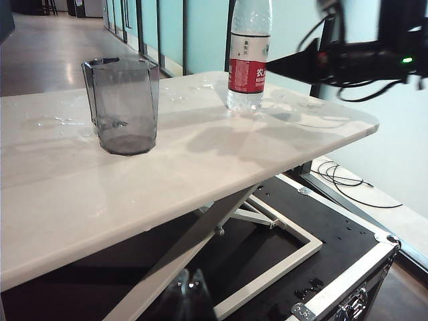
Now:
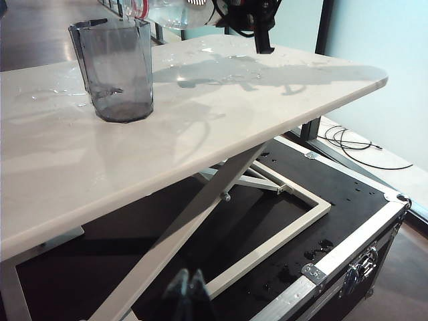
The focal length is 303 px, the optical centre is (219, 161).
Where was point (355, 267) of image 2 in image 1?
[345, 308]
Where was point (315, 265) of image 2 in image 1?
[305, 305]
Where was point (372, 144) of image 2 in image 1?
[363, 181]
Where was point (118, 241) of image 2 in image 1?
[108, 269]
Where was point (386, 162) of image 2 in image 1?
[377, 200]
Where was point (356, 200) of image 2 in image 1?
[347, 239]
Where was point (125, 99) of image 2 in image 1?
[129, 132]
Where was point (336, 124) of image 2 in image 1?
[328, 160]
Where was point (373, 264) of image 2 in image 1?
[363, 306]
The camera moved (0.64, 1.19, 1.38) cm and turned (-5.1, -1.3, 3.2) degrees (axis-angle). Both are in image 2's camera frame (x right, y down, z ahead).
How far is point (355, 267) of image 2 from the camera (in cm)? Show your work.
Match in image 1: (345, 308)
Lens distortion: small
Without the rotation = (345, 308) rotated by (5.1, 1.3, -3.2) degrees = (355, 270)
Parallax in y = 270 − 267 = 3 px, too small to triangulate
Estimated depth ≈ 62.7 cm
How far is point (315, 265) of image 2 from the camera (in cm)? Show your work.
Match in image 1: (305, 305)
Lens distortion: small
Without the rotation = (305, 305) rotated by (5.1, 1.3, -3.2) degrees = (316, 269)
Parallax in y = 269 − 265 = 4 px, too small to triangulate
Estimated depth ≈ 56.5 cm
